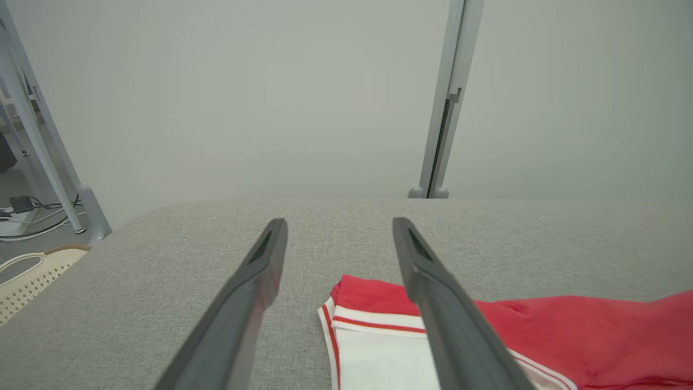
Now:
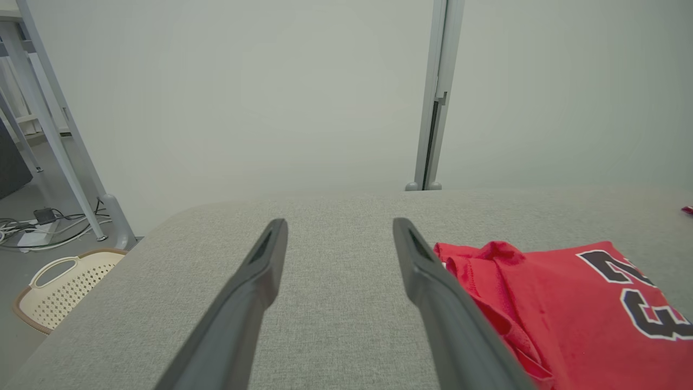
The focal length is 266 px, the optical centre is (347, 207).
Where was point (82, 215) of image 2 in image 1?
[61, 205]
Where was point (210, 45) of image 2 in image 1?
[197, 22]
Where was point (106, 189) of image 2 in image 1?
[81, 180]
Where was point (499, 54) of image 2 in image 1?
[522, 49]
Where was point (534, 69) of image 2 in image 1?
[559, 68]
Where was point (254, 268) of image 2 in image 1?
on the gripper
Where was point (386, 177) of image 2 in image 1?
[388, 180]
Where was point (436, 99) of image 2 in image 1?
[448, 97]
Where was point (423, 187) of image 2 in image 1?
[428, 193]
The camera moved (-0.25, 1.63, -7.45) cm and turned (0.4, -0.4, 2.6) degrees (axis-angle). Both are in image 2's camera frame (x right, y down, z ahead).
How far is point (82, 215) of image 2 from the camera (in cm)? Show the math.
Same point in image 1: (61, 205)
Lens distortion: too large to triangulate
Depth by eye ≈ 120.9 cm
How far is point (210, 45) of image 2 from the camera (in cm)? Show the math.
Same point in image 1: (197, 22)
Lens distortion: too large to triangulate
Depth by eye ≈ 63.1 cm
